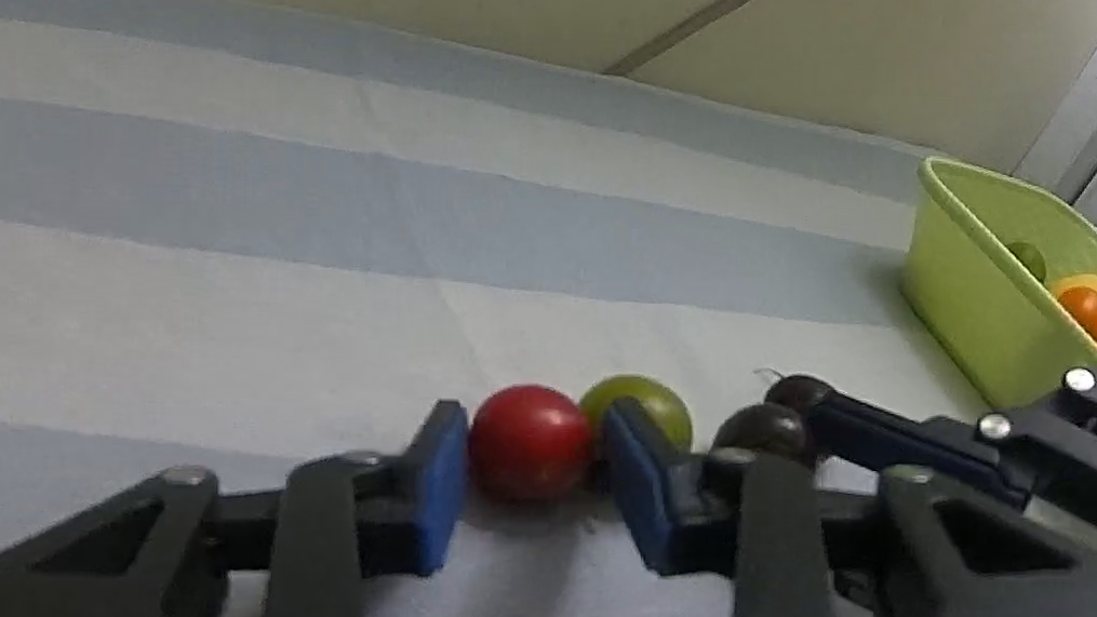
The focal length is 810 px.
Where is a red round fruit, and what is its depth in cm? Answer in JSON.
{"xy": [530, 439], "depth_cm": 15.7}
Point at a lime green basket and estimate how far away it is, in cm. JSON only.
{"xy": [980, 303], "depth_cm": 28.5}
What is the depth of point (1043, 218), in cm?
39.0
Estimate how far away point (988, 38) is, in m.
0.514
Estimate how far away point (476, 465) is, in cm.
16.1
